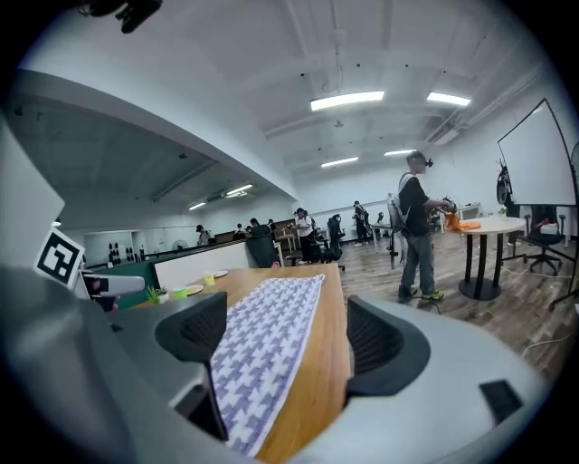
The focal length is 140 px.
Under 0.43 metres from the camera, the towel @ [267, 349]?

yes

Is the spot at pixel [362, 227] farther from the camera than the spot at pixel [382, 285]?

yes

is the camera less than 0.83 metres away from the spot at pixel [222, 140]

no

